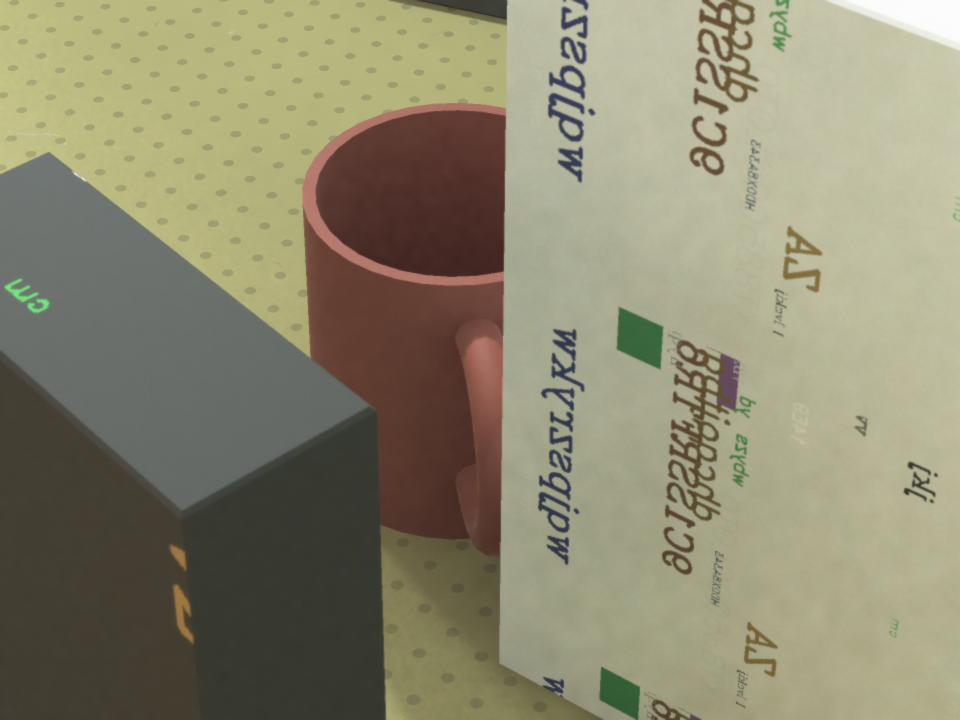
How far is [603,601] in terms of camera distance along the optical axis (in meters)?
0.54

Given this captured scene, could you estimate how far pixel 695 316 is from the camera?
475mm

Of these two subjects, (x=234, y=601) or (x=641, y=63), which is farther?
(x=641, y=63)

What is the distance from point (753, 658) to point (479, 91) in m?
0.27

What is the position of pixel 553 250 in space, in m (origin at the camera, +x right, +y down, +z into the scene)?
(0.014, -0.021, 0.488)

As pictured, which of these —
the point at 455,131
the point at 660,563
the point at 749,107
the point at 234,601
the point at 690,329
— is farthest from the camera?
the point at 455,131

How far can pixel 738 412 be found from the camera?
1.579 ft

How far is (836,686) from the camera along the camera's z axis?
50.6 cm

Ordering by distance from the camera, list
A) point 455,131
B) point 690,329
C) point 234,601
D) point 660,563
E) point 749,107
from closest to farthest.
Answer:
point 234,601, point 749,107, point 690,329, point 660,563, point 455,131

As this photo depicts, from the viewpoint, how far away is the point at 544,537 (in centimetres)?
53.8

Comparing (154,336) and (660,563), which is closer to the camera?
(154,336)

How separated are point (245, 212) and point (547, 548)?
194 millimetres

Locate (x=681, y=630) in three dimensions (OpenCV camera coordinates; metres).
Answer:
(0.041, 0.055, 0.526)

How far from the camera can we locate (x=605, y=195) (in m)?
0.47

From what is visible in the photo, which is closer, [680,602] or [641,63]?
[641,63]

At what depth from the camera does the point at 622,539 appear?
1.714 ft

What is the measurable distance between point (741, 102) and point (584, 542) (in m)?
0.12

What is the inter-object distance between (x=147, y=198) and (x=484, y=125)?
0.13 metres

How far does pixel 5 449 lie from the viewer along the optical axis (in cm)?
40.1

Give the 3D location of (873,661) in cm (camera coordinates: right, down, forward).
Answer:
(7.5, 5.8, 49.6)

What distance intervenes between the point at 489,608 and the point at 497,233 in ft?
0.31

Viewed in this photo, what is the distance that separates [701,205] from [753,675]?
0.364 feet

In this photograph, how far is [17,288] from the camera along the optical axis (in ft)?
1.31
